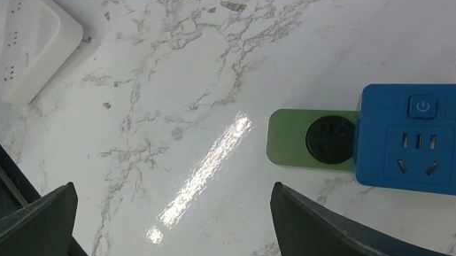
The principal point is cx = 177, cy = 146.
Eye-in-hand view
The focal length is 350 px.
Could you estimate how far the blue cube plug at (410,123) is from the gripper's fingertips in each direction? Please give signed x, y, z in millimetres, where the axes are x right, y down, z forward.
(129, -33, 38)
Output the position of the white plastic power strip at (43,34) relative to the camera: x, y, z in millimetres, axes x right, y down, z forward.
(-144, -120, 371)
